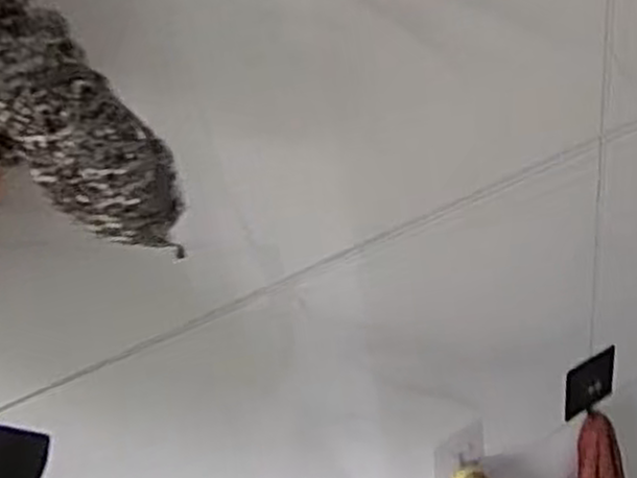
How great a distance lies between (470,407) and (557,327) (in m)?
0.108

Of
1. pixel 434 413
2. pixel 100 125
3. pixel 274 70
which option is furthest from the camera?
pixel 434 413

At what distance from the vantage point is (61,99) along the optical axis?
1.051ft

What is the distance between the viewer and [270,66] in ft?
1.561

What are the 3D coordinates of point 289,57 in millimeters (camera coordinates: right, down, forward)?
(-16, -105, 479)

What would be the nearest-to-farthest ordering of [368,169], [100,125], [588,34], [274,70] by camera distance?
[100,125]
[274,70]
[368,169]
[588,34]

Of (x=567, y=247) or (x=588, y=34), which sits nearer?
(x=588, y=34)

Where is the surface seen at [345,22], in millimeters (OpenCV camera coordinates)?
(16, -128, 486)

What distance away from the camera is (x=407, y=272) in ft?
1.882

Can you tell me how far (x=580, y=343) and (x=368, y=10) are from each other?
410 mm

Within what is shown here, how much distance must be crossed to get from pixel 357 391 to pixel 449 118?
0.218m

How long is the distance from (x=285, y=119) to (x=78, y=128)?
0.188 m

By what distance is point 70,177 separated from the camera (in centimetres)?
32.1

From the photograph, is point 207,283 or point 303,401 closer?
point 207,283

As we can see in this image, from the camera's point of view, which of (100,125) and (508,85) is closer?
(100,125)

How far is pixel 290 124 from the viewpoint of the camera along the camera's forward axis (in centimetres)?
49.5

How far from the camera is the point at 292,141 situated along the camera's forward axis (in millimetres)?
500

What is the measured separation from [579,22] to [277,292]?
11.39 inches

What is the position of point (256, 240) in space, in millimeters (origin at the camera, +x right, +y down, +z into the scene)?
(-38, 1, 510)

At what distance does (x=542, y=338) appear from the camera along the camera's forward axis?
70.5 centimetres

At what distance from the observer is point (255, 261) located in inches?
20.29

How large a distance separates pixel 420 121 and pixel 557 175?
0.490 feet

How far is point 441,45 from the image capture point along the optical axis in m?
0.519
